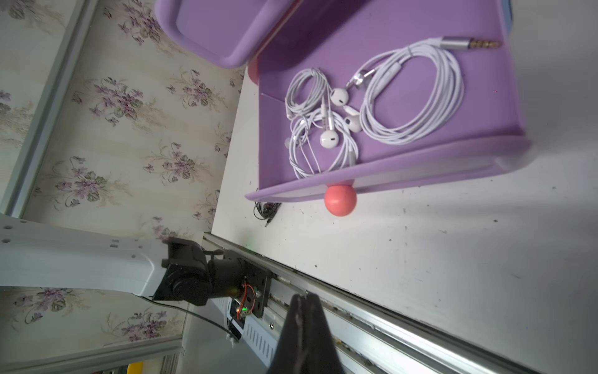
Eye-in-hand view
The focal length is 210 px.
- Which is farther out, pixel 297,214 or pixel 130,167?
- Pixel 130,167
- Range to pixel 336,122 in millimetres? No need to be exact. Say it as you would aloud.
- One hundred eighty-seven millimetres
- How much greater is the camera distance to pixel 265,277 than to pixel 486,283 in millimetres? No need to be exact. Say it as you would aloud.
- One hundred ninety-three millimetres
- For the log: distance between pixel 342,70 and pixel 297,214 in millimetres? No need to be exact. Say it as you would aloud.
- Two hundred seven millimetres
- Find the distance between pixel 461,35 and the camera. Give it in millimetres. No need to be exact. Say it as you would aloud.
- One hundred seventeen millimetres
- i need the depth for pixel 342,70
Give it in millimetres. No need to be exact. Say it as you would aloud.
- One hundred eighty-seven millimetres
- how far pixel 130,167 from pixel 336,122
Give it in millimetres. No need to be exact. Say it as you would aloud.
- Six hundred twenty-two millimetres
